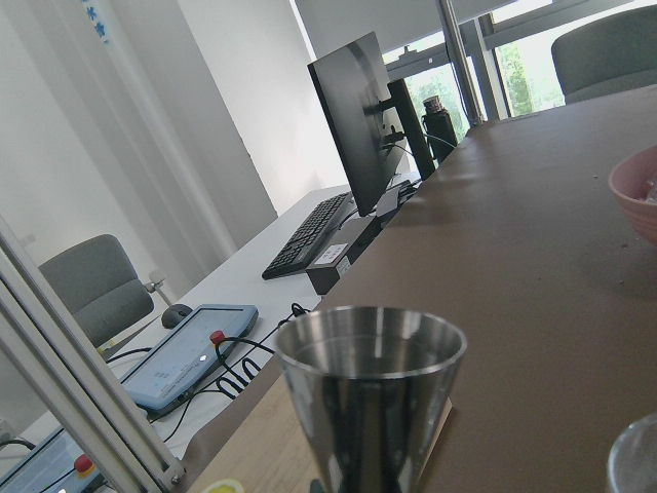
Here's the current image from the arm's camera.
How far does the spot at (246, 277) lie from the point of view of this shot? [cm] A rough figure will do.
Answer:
132 cm
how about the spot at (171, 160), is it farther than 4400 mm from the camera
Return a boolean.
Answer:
False
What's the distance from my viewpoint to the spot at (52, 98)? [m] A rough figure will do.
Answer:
2.36 m
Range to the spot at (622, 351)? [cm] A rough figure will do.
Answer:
47 cm
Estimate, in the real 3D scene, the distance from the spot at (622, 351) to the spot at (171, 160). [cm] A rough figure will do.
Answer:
235 cm
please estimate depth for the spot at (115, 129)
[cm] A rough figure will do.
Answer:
261 cm
